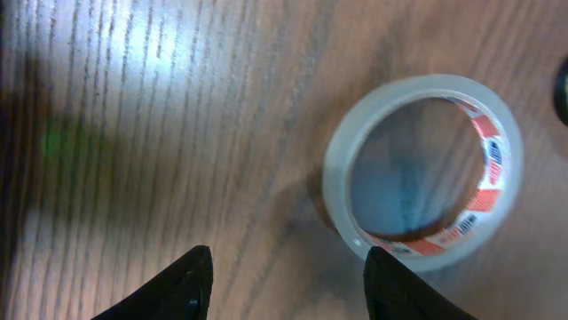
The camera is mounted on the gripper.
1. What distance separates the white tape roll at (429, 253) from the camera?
14.2 cm
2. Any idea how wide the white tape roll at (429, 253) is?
9.6 cm
